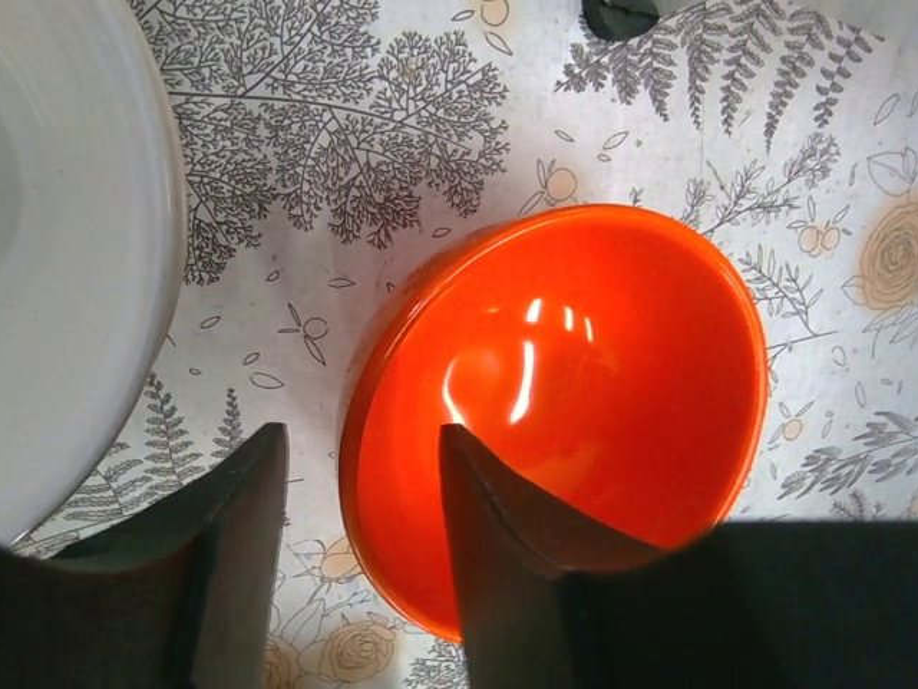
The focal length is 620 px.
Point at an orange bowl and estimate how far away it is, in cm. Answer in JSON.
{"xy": [568, 338], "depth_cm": 17.6}
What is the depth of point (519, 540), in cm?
7.7
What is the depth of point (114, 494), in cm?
17.6
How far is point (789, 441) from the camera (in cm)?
24.6
